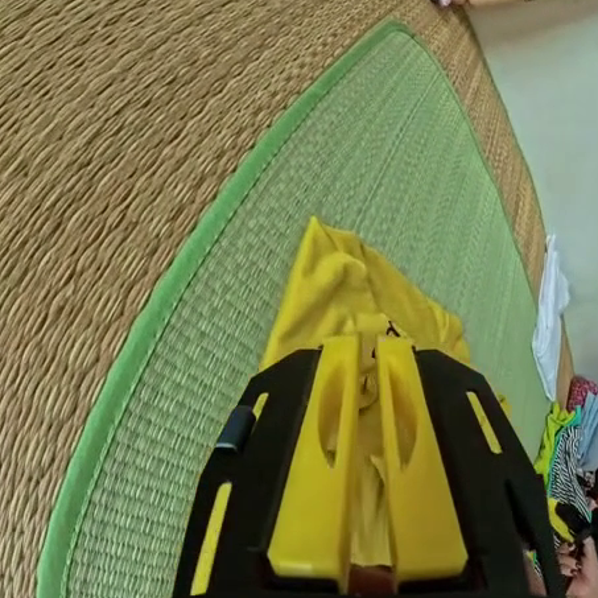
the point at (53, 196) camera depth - 18 cm
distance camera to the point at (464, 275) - 56 cm
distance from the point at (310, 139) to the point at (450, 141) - 35 cm
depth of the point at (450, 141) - 56 cm
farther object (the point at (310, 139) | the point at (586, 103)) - The point at (586, 103)
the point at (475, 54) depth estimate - 71 cm
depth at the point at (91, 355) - 19 cm
